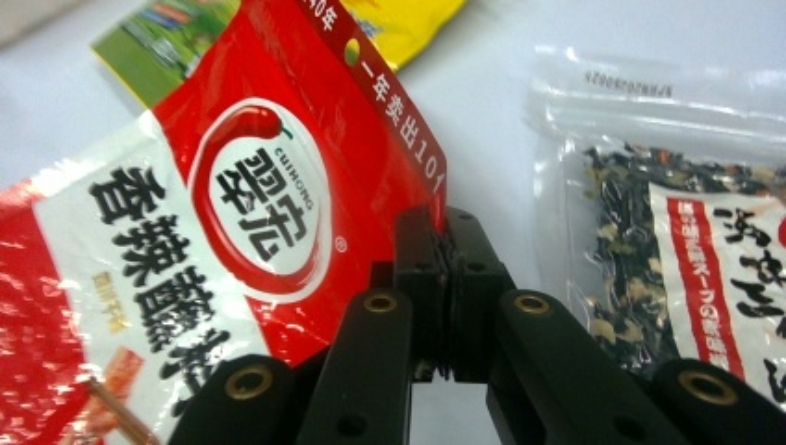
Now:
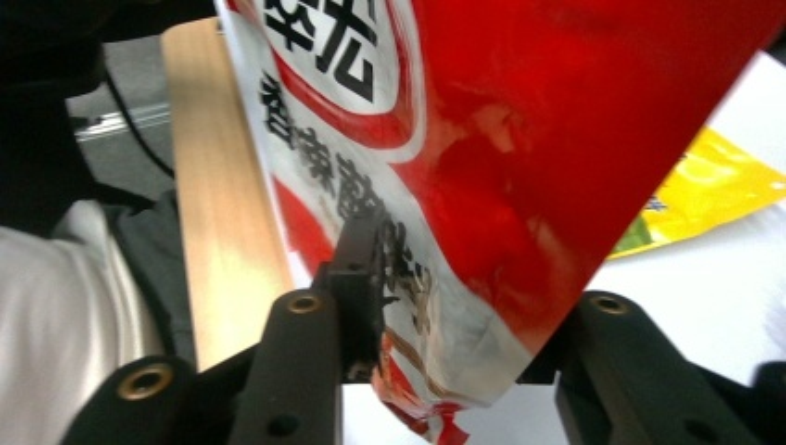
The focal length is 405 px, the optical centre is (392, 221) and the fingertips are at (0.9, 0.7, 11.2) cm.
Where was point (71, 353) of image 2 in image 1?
out of view
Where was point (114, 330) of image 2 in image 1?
out of view
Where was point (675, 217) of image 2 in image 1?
[397, 37]
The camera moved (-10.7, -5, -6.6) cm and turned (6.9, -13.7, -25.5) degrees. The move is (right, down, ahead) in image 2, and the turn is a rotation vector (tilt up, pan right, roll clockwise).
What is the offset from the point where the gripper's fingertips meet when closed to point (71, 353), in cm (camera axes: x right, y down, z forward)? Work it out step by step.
Same point in image 1: out of view, so can't triangulate
Depth ≈ 24.8 cm
Right of the camera ≈ -19.9 cm
Down from the camera ≈ 8.1 cm
Offset = (right, down, depth) − fingertips = (-19.9, 8.1, 24.8) − (0.9, 0.7, 11.2) = (-20.8, 7.4, 13.6) cm
Between the fingers? no
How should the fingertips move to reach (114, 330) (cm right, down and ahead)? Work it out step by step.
Same point in image 1: out of view, so can't triangulate
Depth ≈ 27.5 cm
Right of the camera ≈ -19.1 cm
Down from the camera ≈ 7.5 cm
Offset = (right, down, depth) − fingertips = (-19.1, 7.5, 27.5) − (0.9, 0.7, 11.2) = (-20.0, 6.8, 16.3) cm
Between the fingers? no
